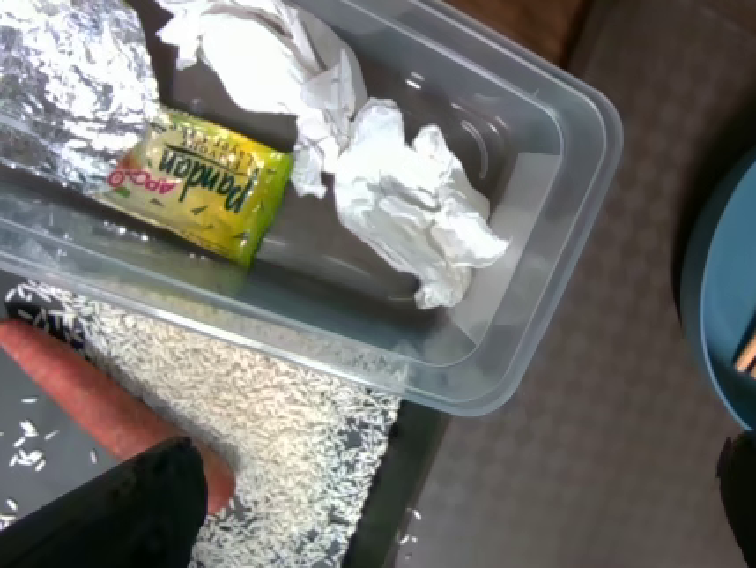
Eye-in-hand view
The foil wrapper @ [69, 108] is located 24.0 cm from the end effector's fingertips.
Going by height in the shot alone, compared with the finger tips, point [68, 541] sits lower.
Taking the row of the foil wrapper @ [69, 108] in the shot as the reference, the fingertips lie below it.
